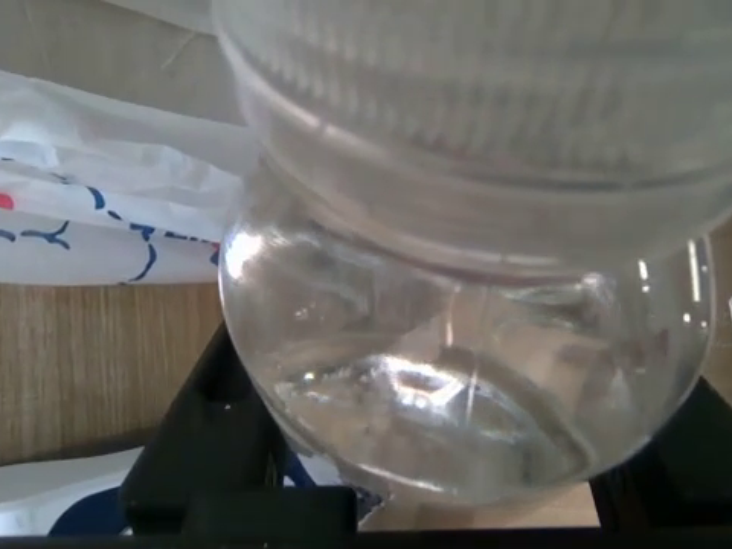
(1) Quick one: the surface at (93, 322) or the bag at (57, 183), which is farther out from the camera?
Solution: surface at (93, 322)
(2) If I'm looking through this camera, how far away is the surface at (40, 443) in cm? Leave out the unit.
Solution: 17.1
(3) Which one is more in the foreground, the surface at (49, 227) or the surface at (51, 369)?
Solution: surface at (49, 227)
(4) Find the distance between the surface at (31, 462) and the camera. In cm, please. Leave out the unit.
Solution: 15.3
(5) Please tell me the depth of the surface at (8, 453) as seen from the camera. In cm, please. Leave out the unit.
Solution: 16.2
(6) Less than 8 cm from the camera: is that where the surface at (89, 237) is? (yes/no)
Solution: No
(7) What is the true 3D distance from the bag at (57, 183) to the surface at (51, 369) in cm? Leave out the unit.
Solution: 8.5
